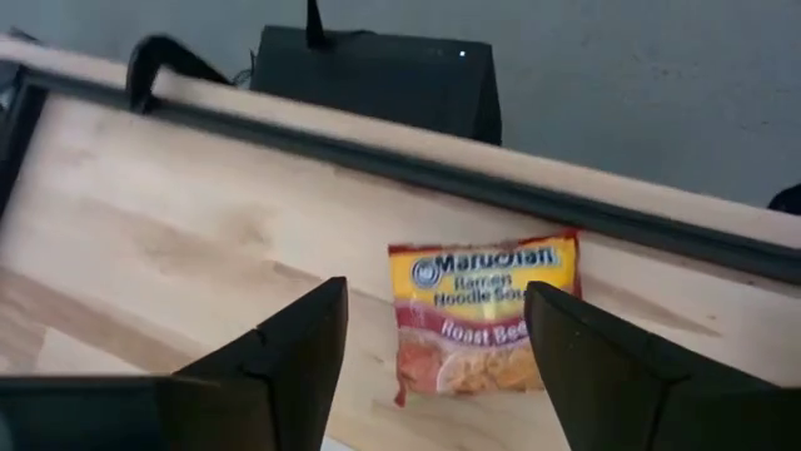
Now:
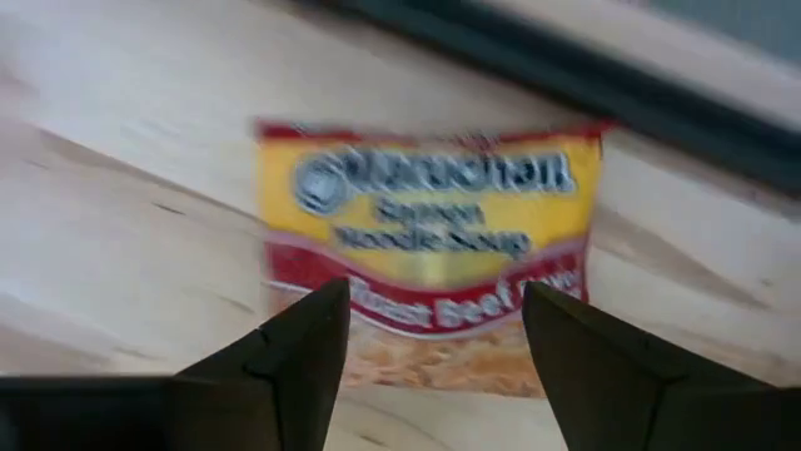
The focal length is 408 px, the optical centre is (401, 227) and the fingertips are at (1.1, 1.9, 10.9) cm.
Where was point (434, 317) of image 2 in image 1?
[491, 337]
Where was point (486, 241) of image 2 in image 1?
[516, 294]
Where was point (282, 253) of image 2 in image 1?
[405, 312]
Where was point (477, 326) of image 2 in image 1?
[516, 341]
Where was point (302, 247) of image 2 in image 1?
[416, 307]
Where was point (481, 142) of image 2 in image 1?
[508, 244]
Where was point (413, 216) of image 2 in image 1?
[476, 284]
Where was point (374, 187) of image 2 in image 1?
[454, 271]
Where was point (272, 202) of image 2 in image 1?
[399, 285]
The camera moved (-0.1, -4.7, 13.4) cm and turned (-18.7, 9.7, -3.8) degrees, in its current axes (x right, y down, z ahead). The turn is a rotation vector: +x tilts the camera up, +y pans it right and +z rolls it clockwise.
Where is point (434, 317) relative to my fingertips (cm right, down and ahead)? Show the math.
Same point in image 1: (491, 337)
Lens distortion: small
Corrected for the turn = (491, 337) rotated by (18.7, -9.7, 3.8) degrees = (415, 203)
Parallax in y = 203 - 317 = -114 px
Pixels from centre = 203 - 227 = -24 px
Depth = (focal length * move down - pixels from centre * move ahead) / parallax = (408 * (-4.7) - (-24) * 13.4) / (-114) = (-1917.6 - (-321.6)) / (-114) = -1596 / (-114) = 14.0 cm
Right of the camera = (x - centre x) * depth / focal length = (434 - 401) * 14.0 / 408 = 1.1 cm
Down from the camera = (y - centre y) * depth / focal length = (317 - 227) * 14.0 / 408 = 3.1 cm
Offset = (right, down, depth) - fingertips = (1.1, 3.1, 14.0) - (1.1, 1.9, 10.9) = (0.0, 1.2, 3.1) cm
Between the fingers? no
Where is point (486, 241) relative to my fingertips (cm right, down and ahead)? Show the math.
Same point in image 1: (516, 294)
Lens distortion: small
Corrected for the turn = (516, 294) rotated by (18.7, -9.7, 3.8) degrees = (443, 164)
Parallax in y = 164 - 241 = -77 px
Pixels from centre = 164 - 227 = -63 px
Depth = (focal length * move down - pixels from centre * move ahead) / parallax = (408 * (-4.7) - (-63) * 13.4) / (-77) = (-1917.6 - (-844.2)) / (-77) = -1073.4 / (-77) = 13.9 cm
Right of the camera = (x - centre x) * depth / focal length = (486 - 401) * 13.9 / 408 = 2.9 cm
Down from the camera = (y - centre y) * depth / focal length = (241 - 227) * 13.9 / 408 = 0.5 cm
Offset = (right, down, depth) - fingertips = (2.9, 0.5, 13.9) - (1.1, 1.9, 10.9) = (1.8, -1.4, 3.0) cm
Between the fingers? no
